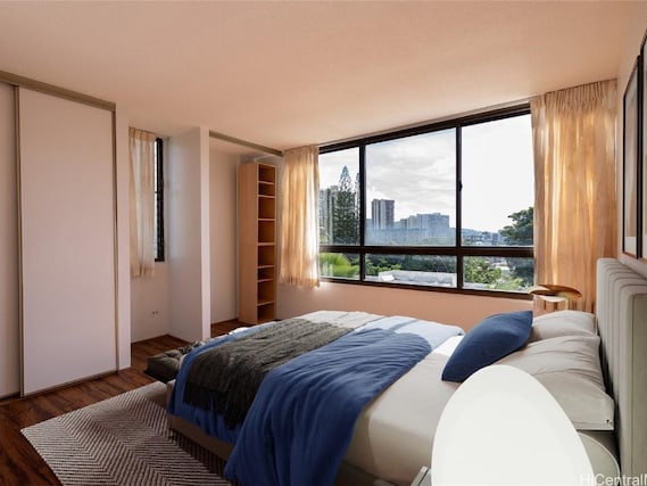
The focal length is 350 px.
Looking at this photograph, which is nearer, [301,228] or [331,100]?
[331,100]

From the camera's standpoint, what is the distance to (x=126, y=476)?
1.82m

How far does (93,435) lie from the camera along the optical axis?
2165mm

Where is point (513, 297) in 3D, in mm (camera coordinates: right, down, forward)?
(1746, 503, 3341)

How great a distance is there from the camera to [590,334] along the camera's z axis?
1.69m

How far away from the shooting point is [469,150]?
3.64 metres

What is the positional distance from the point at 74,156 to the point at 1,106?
549 mm

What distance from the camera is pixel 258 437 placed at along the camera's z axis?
5.32ft

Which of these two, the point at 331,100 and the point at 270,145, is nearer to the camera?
the point at 331,100

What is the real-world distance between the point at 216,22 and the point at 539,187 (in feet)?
9.27

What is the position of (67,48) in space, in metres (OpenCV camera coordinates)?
(-1.65, -1.25, 2.21)

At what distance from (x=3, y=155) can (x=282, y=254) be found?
10.2ft

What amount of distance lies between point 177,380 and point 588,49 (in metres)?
3.35

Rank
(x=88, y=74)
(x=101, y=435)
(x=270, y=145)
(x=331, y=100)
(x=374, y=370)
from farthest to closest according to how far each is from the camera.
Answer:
(x=270, y=145), (x=331, y=100), (x=88, y=74), (x=101, y=435), (x=374, y=370)

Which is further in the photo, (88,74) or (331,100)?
(331,100)

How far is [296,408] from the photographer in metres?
1.60

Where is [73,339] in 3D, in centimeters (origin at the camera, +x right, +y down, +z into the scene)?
(-210, 81, 288)

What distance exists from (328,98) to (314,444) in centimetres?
268

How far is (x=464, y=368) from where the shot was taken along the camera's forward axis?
1.68 m

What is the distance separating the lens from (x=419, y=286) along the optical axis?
3924 millimetres

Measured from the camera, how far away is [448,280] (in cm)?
378

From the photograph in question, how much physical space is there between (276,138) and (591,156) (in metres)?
3.13

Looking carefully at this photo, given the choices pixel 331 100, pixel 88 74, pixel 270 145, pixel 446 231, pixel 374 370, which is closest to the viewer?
pixel 374 370
